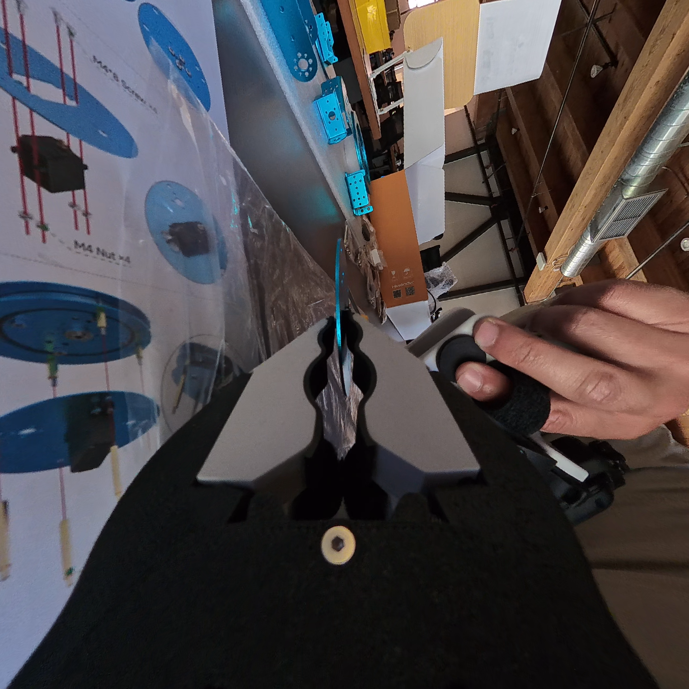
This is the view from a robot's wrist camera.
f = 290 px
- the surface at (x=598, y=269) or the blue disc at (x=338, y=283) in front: the blue disc at (x=338, y=283)
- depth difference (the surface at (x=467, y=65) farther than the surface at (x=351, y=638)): 99.6 centimetres
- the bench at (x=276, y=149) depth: 21.0 centimetres
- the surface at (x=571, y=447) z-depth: 19.0 centimetres
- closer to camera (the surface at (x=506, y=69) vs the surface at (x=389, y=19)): the surface at (x=506, y=69)
